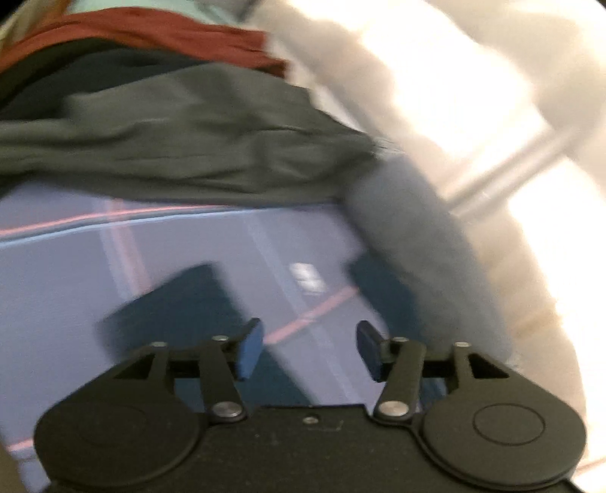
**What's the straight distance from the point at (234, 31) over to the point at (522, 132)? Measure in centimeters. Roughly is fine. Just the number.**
62

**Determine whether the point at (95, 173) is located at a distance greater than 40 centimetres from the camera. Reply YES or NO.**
NO

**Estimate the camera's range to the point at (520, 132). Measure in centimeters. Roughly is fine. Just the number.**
41

